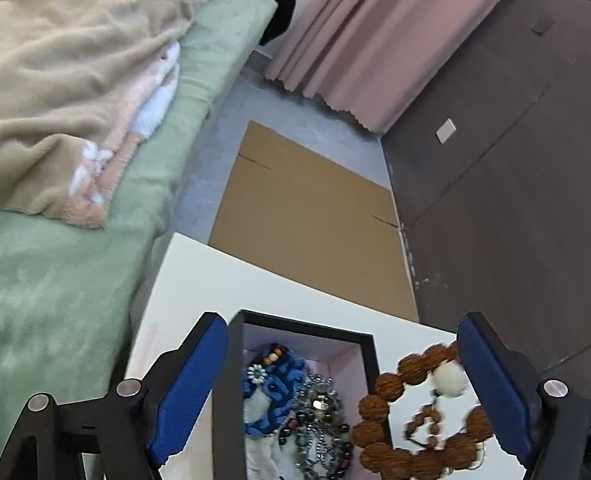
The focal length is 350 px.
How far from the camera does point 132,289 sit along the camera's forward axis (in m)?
0.255

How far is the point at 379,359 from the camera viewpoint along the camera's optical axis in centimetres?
31.4

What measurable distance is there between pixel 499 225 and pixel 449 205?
0.254 metres

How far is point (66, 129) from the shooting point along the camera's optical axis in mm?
237

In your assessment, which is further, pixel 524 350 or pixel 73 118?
pixel 524 350

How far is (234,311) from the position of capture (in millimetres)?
273

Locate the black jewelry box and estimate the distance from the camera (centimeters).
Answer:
(227, 418), 18.3 centimeters

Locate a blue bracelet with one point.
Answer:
[275,395]

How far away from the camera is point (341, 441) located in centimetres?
22.9

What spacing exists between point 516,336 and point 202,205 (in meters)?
0.881

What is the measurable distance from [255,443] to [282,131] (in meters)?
1.281

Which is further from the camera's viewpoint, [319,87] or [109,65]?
[319,87]

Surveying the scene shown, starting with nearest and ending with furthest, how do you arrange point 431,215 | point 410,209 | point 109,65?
point 109,65, point 431,215, point 410,209

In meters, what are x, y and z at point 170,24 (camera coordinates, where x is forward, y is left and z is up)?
(0.428, 0.199, 0.316)

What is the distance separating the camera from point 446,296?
3.235 ft

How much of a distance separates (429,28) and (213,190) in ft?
3.761

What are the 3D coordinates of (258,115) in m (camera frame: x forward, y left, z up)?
(1.341, 0.156, 0.495)

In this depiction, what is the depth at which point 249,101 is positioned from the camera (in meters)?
1.363

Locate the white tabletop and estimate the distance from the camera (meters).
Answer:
[281,293], 0.308 meters

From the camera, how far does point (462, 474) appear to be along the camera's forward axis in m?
0.261
